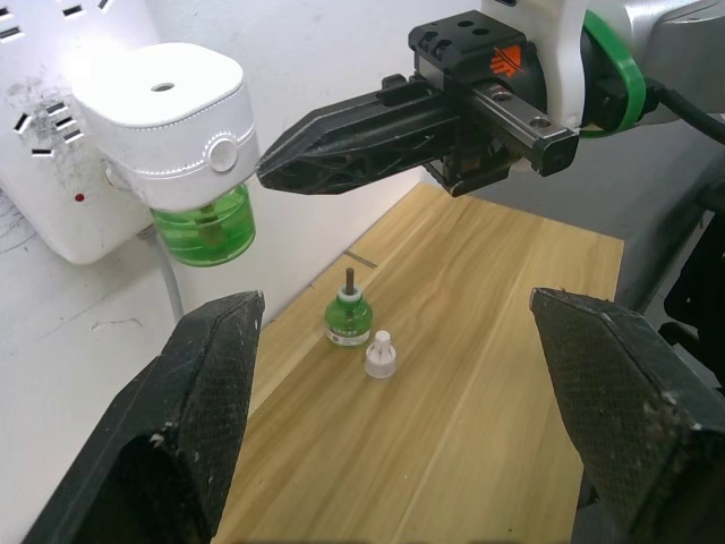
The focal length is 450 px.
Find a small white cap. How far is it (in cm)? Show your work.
Pixel: (381, 356)
Edge pixels: (366, 354), (395, 354)
Span in pixels = 395 - 366 = 29 px
Actual span: about 2.5 cm
Depth = focal length * actual span / span in pixels = 450 * 2.5 / 29 = 38.8 cm
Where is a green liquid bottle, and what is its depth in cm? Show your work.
Pixel: (210, 235)
Edge pixels: (164, 243), (253, 217)
Span in pixels = sqrt((253 - 164)^2 + (243 - 217)^2) = 93 px
Actual span: about 4.0 cm
Depth = focal length * actual span / span in pixels = 450 * 4.0 / 93 = 19.4 cm
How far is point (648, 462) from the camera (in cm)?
6.4
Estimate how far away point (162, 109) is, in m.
0.156
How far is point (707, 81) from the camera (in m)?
0.192
